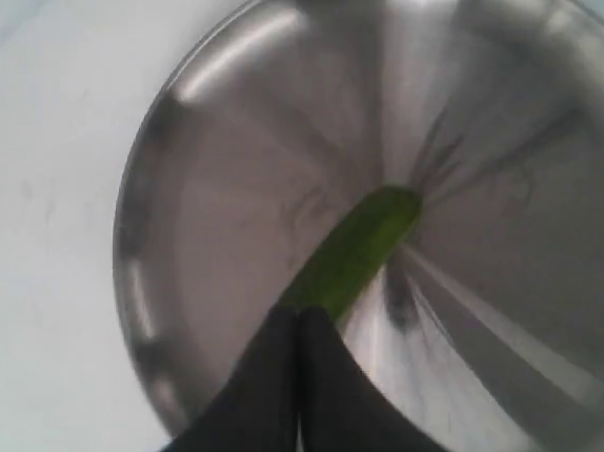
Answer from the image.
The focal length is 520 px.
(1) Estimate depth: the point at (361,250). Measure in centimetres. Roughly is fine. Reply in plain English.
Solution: In camera coordinates, the point at (361,250) has a depth of 24 cm.
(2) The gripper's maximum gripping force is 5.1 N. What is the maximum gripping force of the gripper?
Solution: The gripper's maximum gripping force is 5.1 N.
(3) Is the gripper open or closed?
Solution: The gripper looks closed.
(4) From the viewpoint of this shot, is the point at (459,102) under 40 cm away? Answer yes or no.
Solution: Yes.
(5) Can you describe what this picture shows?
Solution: A long green object lies in a round, shiny metal dish on a white surface, with a black gripper reaching in from the bottom.
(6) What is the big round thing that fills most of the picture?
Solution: A shiny metal dish
